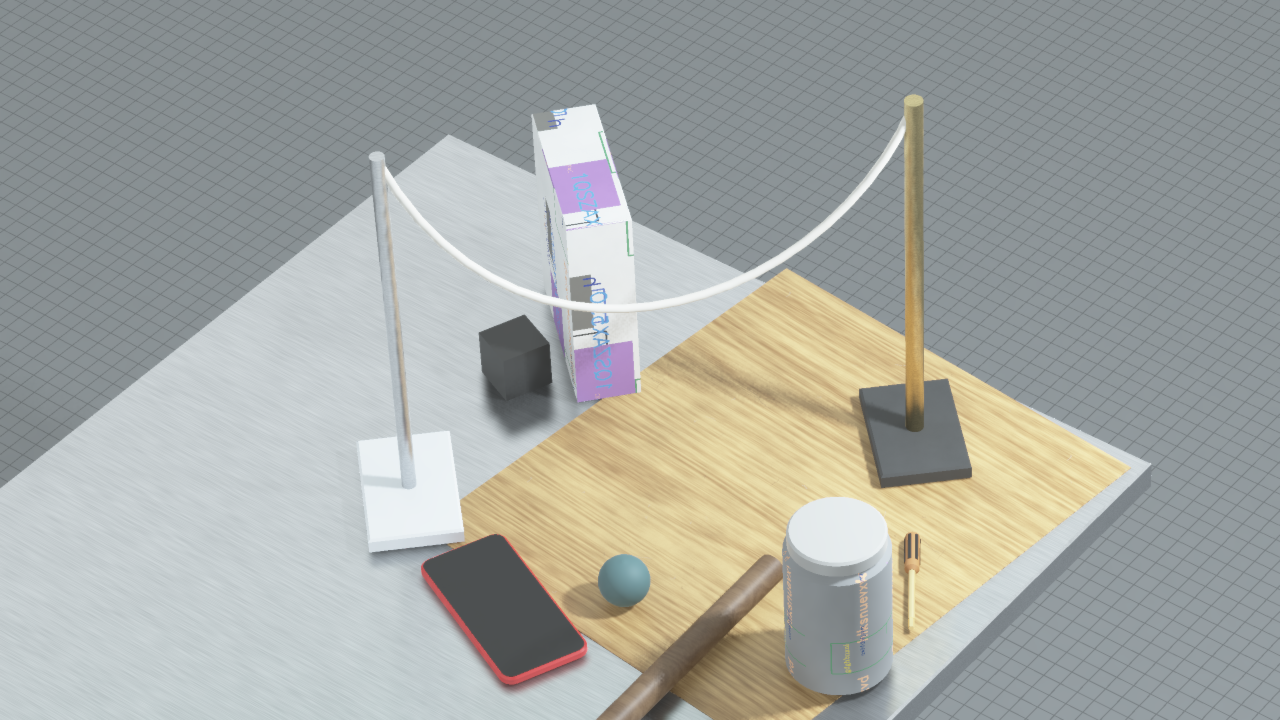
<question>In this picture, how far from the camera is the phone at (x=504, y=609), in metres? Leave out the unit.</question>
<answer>3.81</answer>
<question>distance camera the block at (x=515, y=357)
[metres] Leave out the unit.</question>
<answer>3.99</answer>
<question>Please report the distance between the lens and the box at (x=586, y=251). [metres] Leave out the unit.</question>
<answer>3.90</answer>
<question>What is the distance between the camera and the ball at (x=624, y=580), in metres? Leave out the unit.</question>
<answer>3.79</answer>
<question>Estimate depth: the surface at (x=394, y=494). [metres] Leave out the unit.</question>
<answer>3.91</answer>
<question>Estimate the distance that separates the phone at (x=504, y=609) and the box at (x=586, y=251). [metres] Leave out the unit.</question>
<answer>0.31</answer>
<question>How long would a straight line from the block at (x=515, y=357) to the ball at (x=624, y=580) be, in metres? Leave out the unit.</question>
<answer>0.29</answer>
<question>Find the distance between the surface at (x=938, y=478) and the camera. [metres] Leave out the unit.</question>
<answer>3.91</answer>
